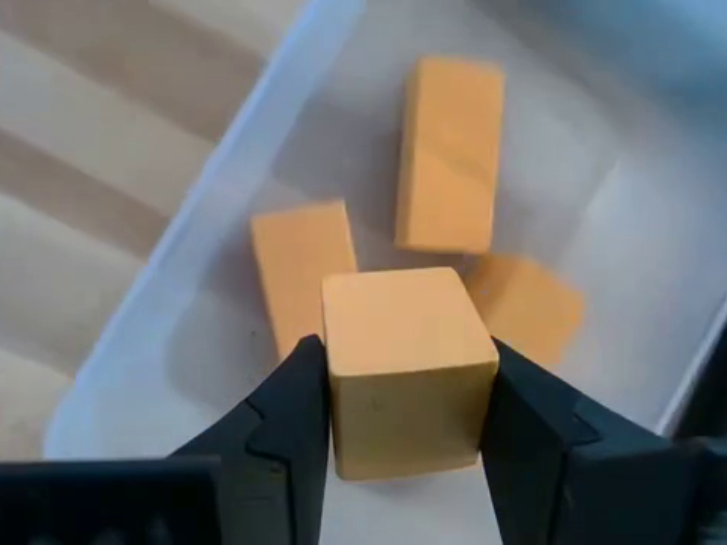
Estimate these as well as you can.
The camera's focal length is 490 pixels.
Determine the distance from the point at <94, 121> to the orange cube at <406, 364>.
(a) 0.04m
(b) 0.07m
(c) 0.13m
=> (c) 0.13m
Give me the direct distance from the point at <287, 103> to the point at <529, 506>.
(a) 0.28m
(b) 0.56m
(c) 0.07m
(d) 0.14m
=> (d) 0.14m
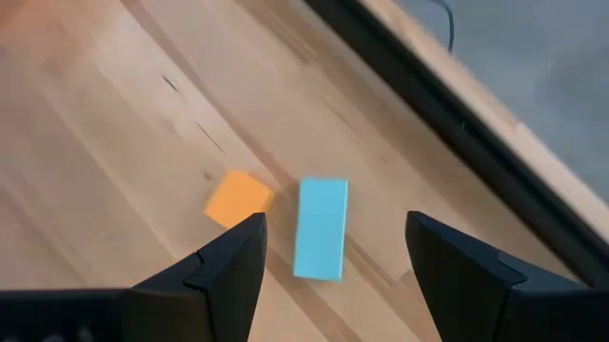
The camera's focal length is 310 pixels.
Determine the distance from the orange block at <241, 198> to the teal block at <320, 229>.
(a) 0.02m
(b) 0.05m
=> (b) 0.05m
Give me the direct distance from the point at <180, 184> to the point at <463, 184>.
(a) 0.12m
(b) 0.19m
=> (b) 0.19m
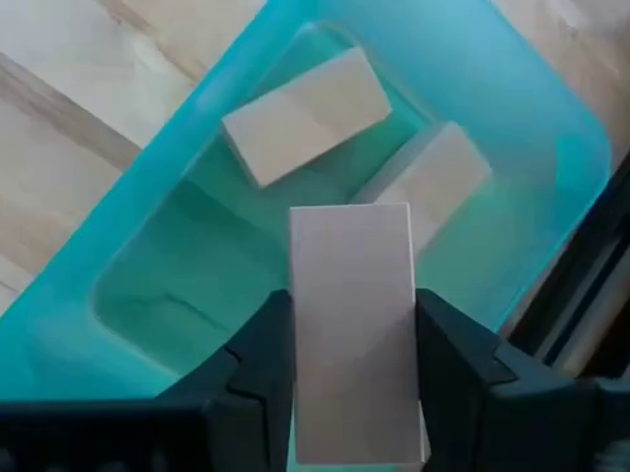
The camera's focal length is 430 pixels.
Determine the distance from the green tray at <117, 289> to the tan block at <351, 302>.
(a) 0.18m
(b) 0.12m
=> (b) 0.12m
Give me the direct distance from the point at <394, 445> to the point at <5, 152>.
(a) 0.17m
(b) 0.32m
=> (a) 0.17m
